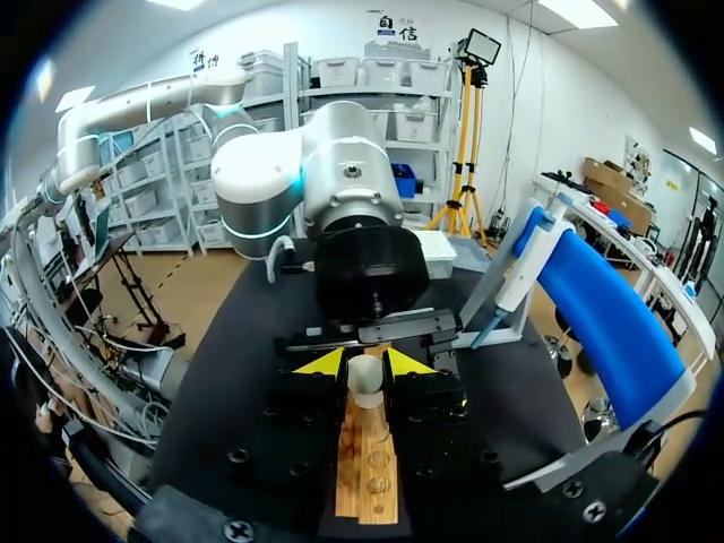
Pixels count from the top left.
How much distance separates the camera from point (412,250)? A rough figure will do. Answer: around 12 cm
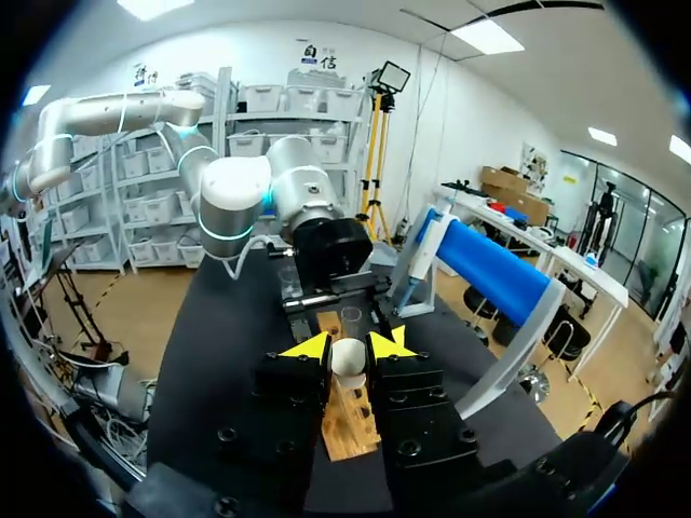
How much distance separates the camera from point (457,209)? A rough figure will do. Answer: around 294 cm
